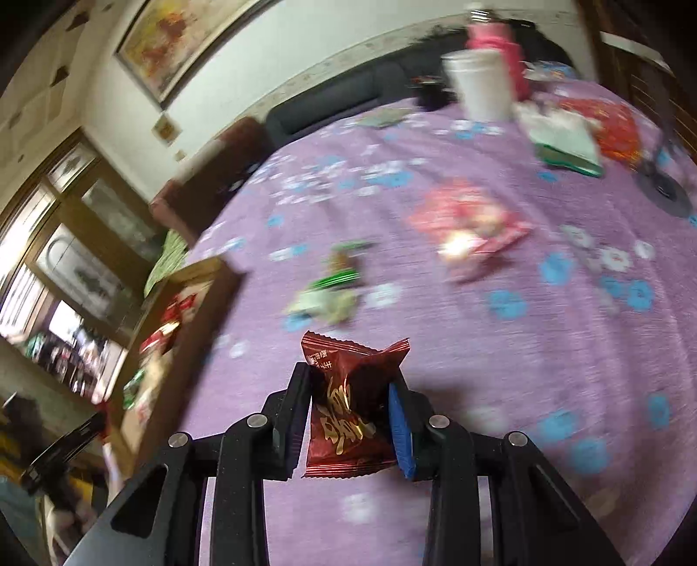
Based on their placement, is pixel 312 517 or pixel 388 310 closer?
pixel 312 517

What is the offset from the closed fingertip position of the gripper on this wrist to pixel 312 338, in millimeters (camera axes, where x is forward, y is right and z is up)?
(-5, -16, 19)

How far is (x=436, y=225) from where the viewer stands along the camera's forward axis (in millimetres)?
185

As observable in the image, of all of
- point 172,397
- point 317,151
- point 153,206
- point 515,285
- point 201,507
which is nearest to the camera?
point 201,507

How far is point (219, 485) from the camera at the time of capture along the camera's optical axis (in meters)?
0.049

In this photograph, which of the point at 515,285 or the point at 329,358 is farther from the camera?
the point at 515,285

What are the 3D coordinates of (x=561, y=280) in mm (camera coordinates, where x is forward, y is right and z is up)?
(126, 135, 13)

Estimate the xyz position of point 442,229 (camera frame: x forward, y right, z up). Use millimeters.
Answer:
(178, 70, 51)

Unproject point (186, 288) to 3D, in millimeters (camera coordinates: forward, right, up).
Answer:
(403, -272, 21)

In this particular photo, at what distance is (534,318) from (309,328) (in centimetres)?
16.5

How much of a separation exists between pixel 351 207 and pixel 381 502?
269 millimetres

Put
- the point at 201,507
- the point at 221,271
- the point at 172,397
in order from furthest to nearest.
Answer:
the point at 221,271
the point at 172,397
the point at 201,507

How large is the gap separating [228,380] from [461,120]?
442 mm

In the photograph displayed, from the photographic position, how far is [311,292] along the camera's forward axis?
0.213 m

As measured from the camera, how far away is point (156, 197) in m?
1.087

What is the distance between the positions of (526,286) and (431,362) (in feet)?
0.257

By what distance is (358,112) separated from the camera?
1172 mm

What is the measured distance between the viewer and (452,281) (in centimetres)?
17.2

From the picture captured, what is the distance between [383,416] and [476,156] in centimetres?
27.0

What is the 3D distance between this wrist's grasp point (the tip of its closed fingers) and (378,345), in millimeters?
50

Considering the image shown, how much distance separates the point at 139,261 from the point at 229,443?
3459 mm

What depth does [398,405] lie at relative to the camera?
0.291 feet

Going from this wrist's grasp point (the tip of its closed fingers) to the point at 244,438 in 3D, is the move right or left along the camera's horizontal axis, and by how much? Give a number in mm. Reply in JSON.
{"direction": "left", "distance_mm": 31}

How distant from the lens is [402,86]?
0.975 metres

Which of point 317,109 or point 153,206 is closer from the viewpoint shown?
point 153,206

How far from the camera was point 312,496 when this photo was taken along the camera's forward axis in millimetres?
130

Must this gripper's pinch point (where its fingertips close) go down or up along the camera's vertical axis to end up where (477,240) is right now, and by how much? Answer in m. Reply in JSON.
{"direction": "up", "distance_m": 0.076}
